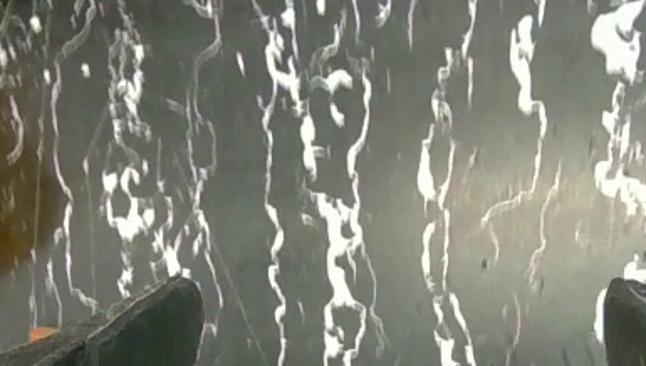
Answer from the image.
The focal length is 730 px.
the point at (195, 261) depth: 17.5 in.
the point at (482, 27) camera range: 16.2 in.
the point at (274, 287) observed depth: 16.8 in.
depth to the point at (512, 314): 15.2 in.
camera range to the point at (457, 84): 16.2 in.
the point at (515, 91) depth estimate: 15.8 in.
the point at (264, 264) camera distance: 17.0 in.
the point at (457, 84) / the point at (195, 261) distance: 7.3 in.
